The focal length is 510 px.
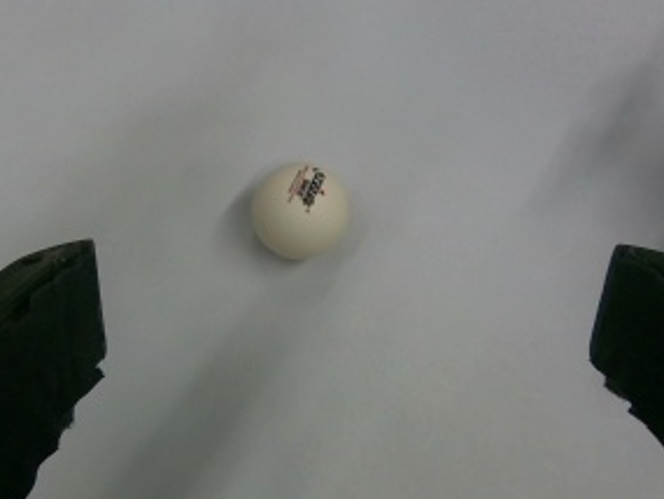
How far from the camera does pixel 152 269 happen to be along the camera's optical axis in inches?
8.26

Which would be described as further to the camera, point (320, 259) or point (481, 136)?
point (481, 136)

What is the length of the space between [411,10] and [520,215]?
0.420ft

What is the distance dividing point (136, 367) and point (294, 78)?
156 mm

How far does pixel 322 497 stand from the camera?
0.198 m

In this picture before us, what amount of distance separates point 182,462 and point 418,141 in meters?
0.181

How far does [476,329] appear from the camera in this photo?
23.1 centimetres

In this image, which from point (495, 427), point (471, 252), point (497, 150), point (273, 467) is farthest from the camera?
point (497, 150)

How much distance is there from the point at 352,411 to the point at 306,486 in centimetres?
3.4

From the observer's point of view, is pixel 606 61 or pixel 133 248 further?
pixel 606 61

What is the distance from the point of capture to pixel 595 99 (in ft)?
0.934

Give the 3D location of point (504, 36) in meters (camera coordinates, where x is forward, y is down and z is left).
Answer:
(0.286, -0.120, -0.096)

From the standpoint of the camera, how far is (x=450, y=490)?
20.9 cm

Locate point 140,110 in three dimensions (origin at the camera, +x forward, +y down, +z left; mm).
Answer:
(230, -65, 90)

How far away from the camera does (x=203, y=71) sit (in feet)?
0.797

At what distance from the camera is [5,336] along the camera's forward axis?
0.202 feet

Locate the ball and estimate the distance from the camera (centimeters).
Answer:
(299,211), 19.2 centimeters

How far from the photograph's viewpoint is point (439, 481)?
0.209m
